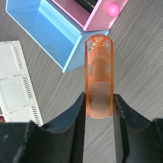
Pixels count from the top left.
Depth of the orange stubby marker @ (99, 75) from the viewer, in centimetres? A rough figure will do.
13
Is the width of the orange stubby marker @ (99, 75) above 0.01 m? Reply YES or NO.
YES.
